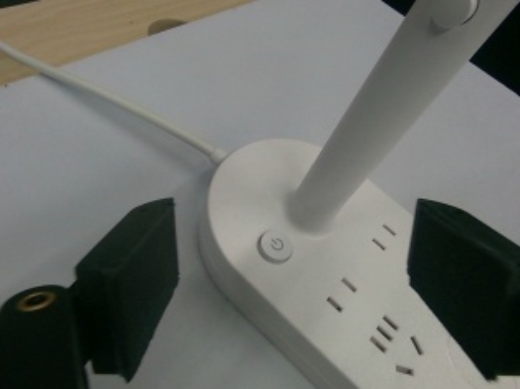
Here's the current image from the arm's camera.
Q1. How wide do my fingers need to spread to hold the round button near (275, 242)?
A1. It measures about 1.6 cm.

